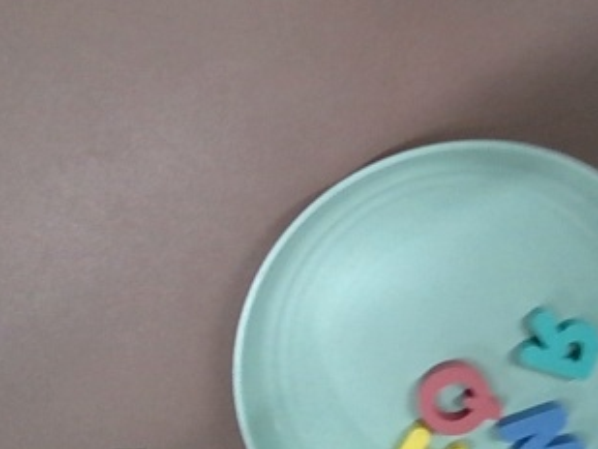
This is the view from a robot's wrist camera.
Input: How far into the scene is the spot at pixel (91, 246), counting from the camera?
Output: around 13.4 inches
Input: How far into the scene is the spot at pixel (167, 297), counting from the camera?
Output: around 13.5 inches
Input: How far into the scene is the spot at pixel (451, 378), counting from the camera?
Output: around 12.9 inches
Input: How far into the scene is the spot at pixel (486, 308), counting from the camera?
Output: around 12.9 inches
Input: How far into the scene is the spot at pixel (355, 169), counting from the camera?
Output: around 12.8 inches
